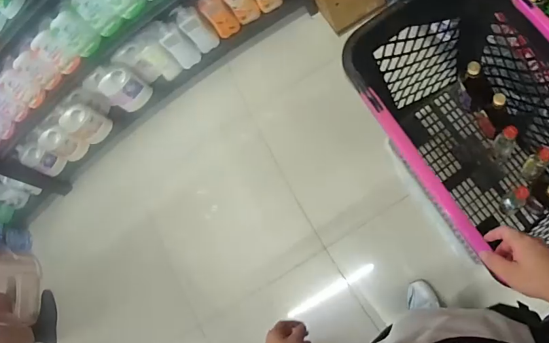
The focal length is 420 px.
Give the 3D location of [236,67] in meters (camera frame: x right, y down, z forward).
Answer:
(-0.156, -0.384, 1.563)

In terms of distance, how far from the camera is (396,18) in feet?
2.390

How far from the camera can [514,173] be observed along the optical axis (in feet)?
3.127

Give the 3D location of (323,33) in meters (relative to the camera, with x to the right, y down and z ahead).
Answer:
(0.175, -0.529, 1.551)

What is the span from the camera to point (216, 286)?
4.760ft

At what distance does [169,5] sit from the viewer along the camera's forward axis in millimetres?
1301

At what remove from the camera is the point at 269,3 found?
1.439 meters

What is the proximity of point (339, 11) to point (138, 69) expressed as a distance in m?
0.771

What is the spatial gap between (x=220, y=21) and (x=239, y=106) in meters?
0.316

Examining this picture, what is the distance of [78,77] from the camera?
4.542ft

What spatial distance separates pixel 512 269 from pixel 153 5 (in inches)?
49.09

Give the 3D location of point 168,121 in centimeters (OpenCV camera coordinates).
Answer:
(-42.8, -18.4, 161.9)

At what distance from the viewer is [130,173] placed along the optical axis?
164.2cm

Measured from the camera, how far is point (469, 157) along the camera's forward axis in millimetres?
1007

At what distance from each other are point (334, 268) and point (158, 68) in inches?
37.49

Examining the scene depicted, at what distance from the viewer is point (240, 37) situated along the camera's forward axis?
1.546 m
